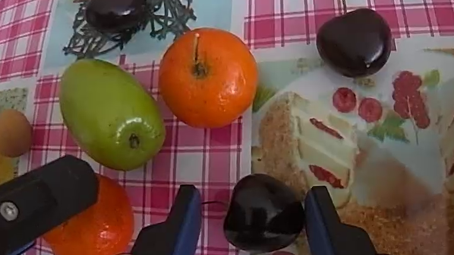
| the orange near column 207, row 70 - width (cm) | 3.5 |
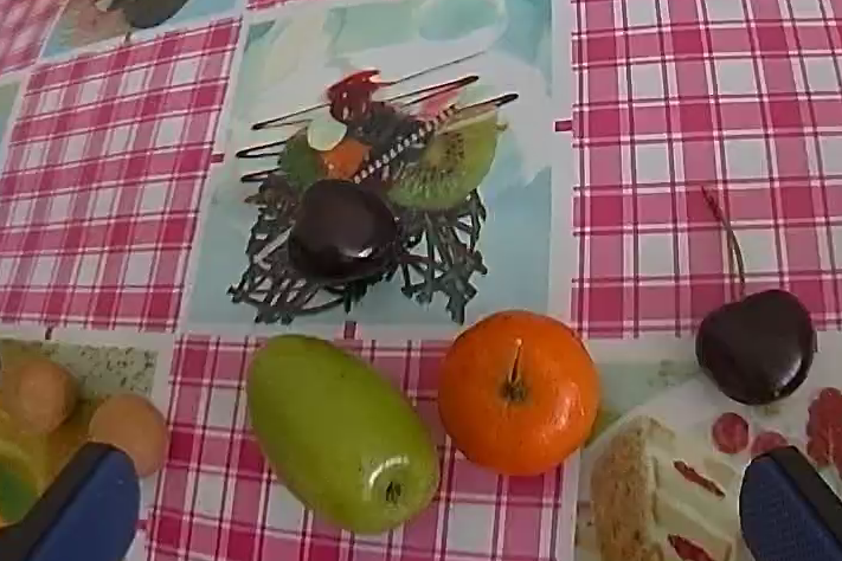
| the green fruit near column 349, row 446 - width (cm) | 3.4 |
